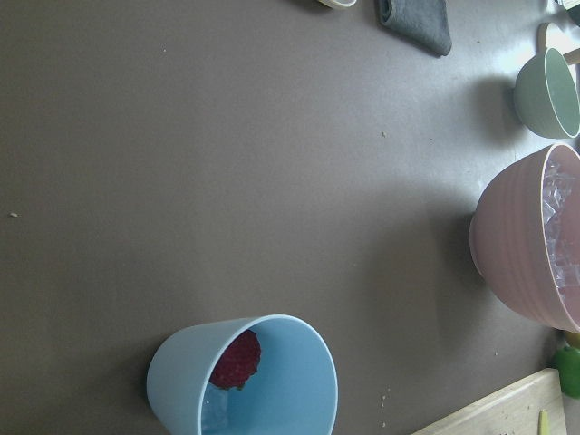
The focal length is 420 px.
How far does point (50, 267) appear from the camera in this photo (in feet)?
0.692

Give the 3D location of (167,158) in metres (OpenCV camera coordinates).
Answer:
(-0.076, -0.038, 0.259)

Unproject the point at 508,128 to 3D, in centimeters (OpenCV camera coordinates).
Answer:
(30.9, -13.0, 59.5)

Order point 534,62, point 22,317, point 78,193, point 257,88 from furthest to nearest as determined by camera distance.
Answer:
point 534,62
point 257,88
point 78,193
point 22,317

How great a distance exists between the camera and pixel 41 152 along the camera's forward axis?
21.5 cm

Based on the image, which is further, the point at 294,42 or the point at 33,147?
the point at 294,42

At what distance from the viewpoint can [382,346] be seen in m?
0.362

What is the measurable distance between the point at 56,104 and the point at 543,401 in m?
0.612

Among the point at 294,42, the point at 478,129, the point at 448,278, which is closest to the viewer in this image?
the point at 294,42

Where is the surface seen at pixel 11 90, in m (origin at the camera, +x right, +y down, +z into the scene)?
(-0.140, -0.065, 0.211)

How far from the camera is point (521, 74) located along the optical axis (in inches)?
23.49

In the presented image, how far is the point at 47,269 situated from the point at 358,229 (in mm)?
236

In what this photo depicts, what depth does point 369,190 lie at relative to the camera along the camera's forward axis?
1.243ft

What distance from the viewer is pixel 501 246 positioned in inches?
16.15

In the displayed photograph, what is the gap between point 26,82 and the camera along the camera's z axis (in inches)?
8.49

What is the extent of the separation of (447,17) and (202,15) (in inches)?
14.25

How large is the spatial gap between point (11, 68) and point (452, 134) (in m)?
0.431

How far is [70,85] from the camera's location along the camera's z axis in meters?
0.229

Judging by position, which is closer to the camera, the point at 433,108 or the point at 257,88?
the point at 257,88

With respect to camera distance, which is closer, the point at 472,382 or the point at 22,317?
the point at 22,317

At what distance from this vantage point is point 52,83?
22.3cm

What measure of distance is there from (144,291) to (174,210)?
0.051m

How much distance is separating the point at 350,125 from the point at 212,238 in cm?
17.5
